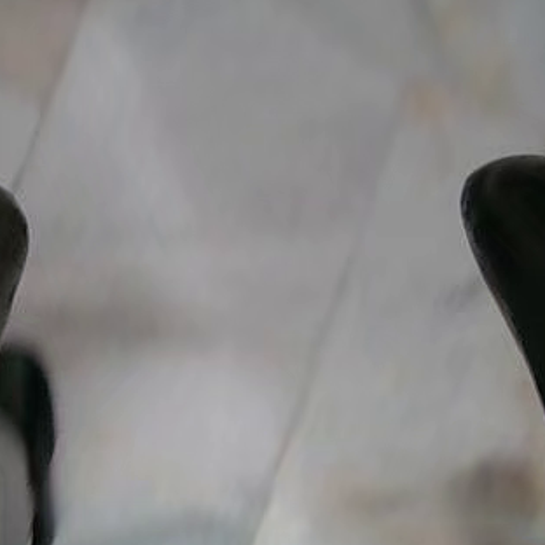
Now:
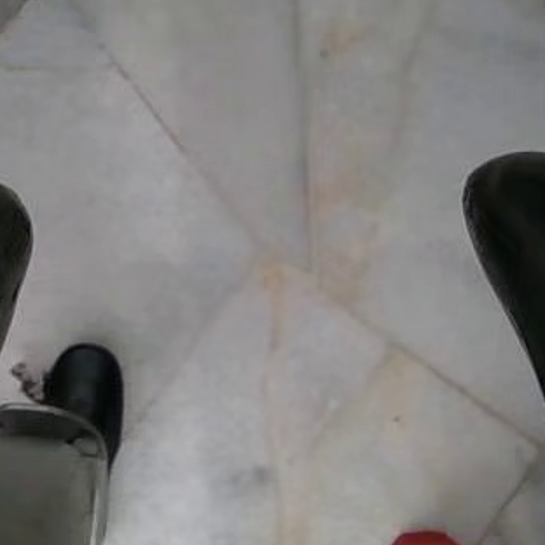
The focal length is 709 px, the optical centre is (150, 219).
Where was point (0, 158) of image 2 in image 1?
[140, 68]
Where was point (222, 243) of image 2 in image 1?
[370, 87]
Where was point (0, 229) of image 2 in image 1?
on the gripper
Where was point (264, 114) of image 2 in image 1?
out of view
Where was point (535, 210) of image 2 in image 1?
on the gripper
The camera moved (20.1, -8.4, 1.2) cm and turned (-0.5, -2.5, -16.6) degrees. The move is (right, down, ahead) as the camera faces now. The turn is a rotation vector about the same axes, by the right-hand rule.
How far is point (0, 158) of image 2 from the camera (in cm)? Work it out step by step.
Same point in image 1: (140, 68)
Lens distortion: small
With the camera's turn undone = (140, 68) rotated by (0.5, 2.5, 16.6) degrees = (215, 69)
Disparity in x = 215 - 0 = 215 px
Pixels from centre = 215 - 150 = 65 px
Depth = (focal length × move right - pixels from centre × move ahead) / disparity = (709 × 20.1 - 65 × 1.2) / 215 = (14250.9 - 78) / 215 = 14172.9 / 215 = 65.9 cm
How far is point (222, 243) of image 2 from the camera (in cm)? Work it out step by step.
Same point in image 1: (370, 87)
Lens distortion: small
With the camera's turn undone = (370, 87) rotated by (0.5, 2.5, 16.6) degrees = (434, 153)
Disparity in x = 434 - 222 = 212 px
Pixels from centre = 434 - 150 = 284 px
Depth = (focal length × move right - pixels from centre × move ahead) / disparity = (709 × 20.1 - 284 × 1.2) / 212 = (14250.9 - 340.8) / 212 = 13910.1 / 212 = 65.6 cm
